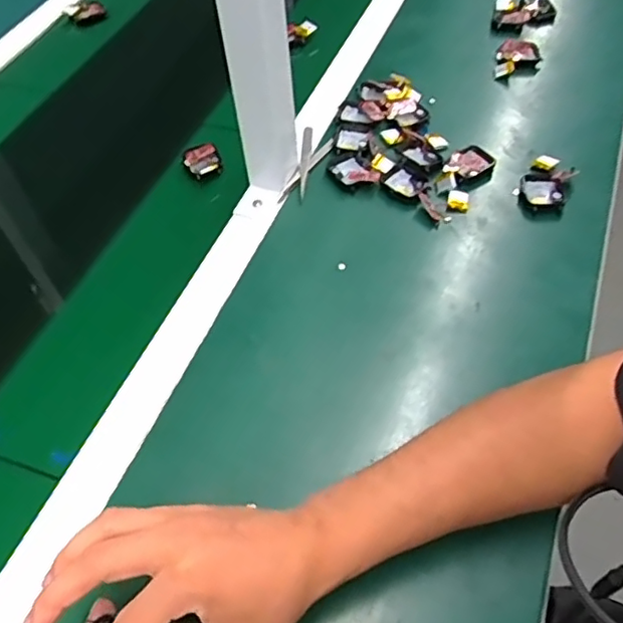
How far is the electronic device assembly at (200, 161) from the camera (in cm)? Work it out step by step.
Opposite edges: (183, 166), (219, 152)
Actual span ≈ 4.0 cm
Span in pixels = sqrt((219 - 183)^2 + (166 - 152)^2) = 39 px
Focal length ≈ 610 px
Distance = focal length * actual span / span in pixels = 610 * 4.0 / 39 = 62.6 cm
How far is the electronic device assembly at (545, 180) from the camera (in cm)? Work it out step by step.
Opposite edges: (556, 158), (532, 212)
Actual span ≈ 5.8 cm
Span in pixels = sqrt((556 - 532)^2 + (212 - 158)^2) = 59 px
Distance = focal length * actual span / span in pixels = 610 * 5.8 / 59 = 60.0 cm
